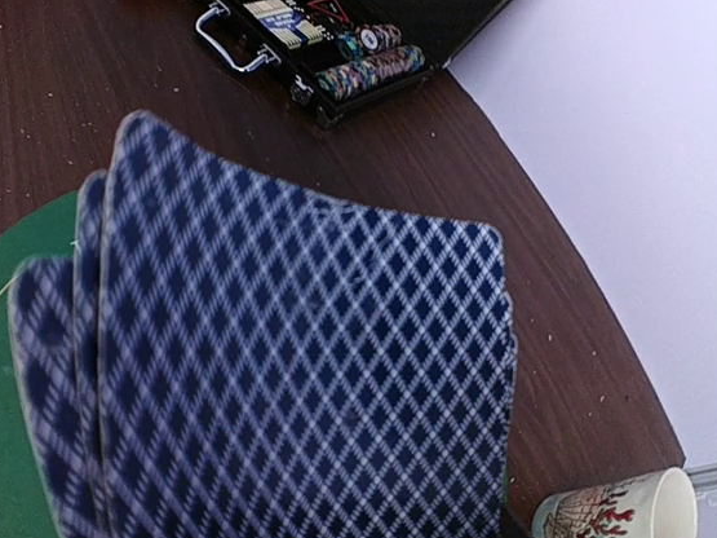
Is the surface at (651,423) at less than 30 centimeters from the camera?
no
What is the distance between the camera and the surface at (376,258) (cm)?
~6.3 centimeters
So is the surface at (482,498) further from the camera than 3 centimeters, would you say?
yes
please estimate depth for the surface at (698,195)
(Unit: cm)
~41.8 centimeters
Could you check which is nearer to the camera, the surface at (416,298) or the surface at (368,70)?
the surface at (416,298)
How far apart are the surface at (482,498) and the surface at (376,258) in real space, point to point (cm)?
~4.4 centimeters
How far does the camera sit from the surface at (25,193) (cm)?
~27.5 centimeters
